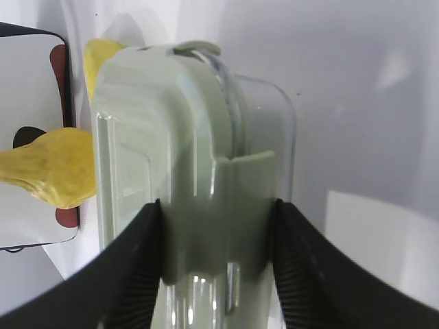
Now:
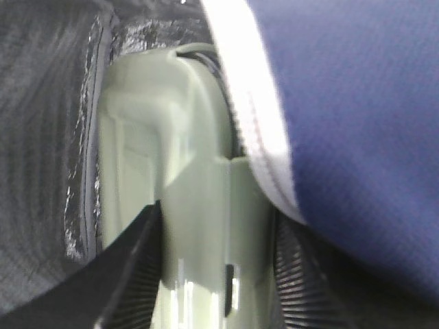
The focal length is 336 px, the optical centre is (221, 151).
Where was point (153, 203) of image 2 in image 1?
moved
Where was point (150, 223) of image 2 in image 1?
on the gripper
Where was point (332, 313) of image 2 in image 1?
on the gripper
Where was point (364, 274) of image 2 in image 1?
on the gripper
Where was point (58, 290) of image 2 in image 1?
on the gripper
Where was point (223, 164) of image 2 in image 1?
moved
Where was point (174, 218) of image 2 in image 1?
moved
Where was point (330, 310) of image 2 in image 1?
on the gripper
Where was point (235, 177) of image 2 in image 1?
moved
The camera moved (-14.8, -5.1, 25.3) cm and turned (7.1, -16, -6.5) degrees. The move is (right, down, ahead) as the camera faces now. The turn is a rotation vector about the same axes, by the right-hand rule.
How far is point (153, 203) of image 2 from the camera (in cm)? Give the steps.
Match in image 1: it moved, so can't triangulate
Depth by eye ≈ 11.6 cm
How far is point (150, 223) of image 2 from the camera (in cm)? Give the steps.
Match in image 1: it moves with the camera, so can't triangulate
Depth by eye ≈ 9.8 cm
